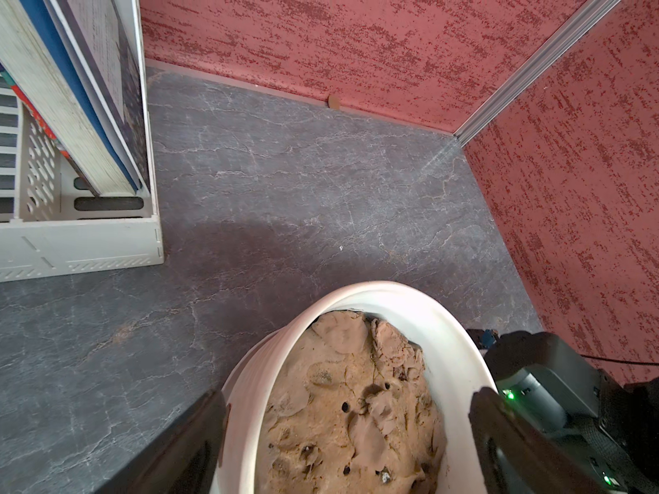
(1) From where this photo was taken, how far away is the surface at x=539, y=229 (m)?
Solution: 0.629 metres
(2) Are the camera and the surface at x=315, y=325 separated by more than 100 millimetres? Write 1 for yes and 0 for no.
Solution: 1
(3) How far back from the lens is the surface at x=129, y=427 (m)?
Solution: 0.255 metres
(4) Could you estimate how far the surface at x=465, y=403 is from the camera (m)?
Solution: 0.239 metres
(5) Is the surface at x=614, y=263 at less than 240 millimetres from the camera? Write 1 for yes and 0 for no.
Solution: 0
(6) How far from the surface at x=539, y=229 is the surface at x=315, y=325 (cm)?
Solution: 64.8 centimetres
